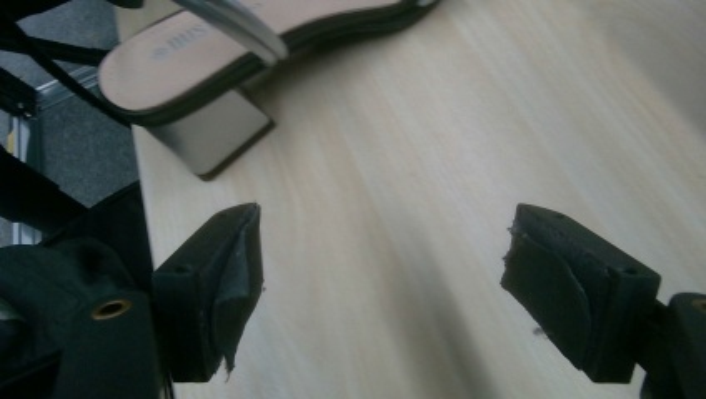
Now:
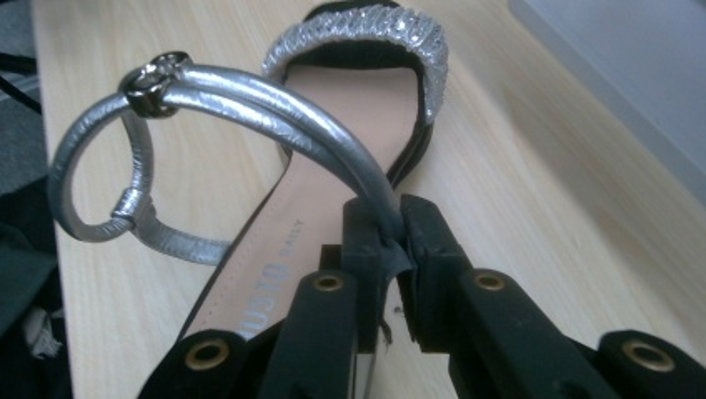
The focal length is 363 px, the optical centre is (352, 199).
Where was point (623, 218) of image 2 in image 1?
out of view
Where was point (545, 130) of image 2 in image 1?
out of view
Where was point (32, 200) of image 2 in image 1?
[121, 215]
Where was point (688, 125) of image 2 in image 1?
out of view
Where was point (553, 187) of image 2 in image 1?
out of view
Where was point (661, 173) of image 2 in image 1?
out of view
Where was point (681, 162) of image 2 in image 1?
out of view
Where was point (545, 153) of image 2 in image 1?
out of view
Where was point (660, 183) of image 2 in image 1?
out of view
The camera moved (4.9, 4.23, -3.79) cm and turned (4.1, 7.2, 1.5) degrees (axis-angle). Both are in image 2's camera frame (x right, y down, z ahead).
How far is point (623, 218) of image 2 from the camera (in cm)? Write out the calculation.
Match in image 1: out of view, so can't triangulate
Depth by eye ≈ 17.0 cm
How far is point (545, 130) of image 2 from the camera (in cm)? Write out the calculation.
Match in image 1: out of view, so can't triangulate
Depth by eye ≈ 19.2 cm
